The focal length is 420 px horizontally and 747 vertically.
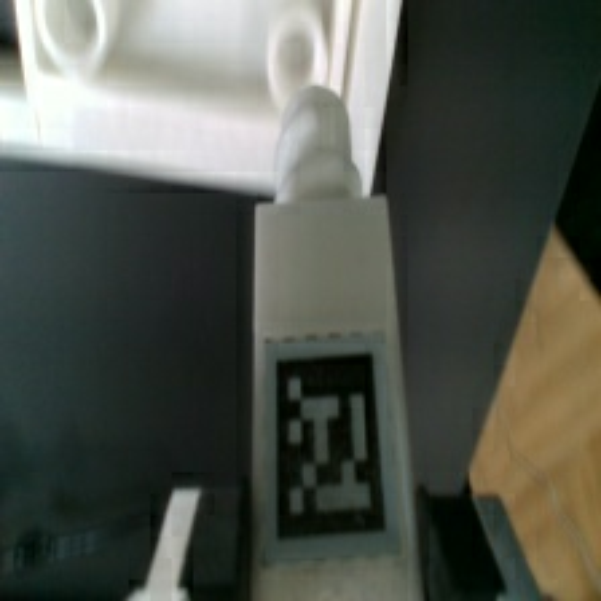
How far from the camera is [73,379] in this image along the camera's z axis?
32.3 centimetres

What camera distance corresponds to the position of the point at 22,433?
1.109 ft

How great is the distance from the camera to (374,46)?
0.226 metres

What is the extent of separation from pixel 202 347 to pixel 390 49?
183mm

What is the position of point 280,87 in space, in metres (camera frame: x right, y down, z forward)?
(-0.014, -0.065, 0.234)

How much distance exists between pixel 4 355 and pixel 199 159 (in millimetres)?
189

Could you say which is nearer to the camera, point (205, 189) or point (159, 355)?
point (205, 189)

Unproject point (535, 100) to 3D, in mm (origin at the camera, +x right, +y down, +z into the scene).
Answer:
(150, -71, 277)

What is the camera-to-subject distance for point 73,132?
9.03 inches

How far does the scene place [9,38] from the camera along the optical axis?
22.8 centimetres

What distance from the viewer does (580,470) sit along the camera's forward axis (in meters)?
1.785

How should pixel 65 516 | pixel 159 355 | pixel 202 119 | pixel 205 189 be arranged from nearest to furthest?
pixel 202 119, pixel 205 189, pixel 159 355, pixel 65 516

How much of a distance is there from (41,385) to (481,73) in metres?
0.336

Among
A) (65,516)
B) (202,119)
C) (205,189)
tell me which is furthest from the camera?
(65,516)

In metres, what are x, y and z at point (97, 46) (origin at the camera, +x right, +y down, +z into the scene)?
(-0.107, -0.073, 0.221)

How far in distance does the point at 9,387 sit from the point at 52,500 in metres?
0.077

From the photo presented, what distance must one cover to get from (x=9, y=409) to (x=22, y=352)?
1.50 inches

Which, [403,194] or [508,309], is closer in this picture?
[403,194]

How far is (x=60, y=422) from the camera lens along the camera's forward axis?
13.27 inches

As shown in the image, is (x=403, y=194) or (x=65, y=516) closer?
(x=403, y=194)

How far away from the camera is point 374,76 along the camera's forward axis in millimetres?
232

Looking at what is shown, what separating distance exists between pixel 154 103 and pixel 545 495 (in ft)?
6.695

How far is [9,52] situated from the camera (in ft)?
0.749
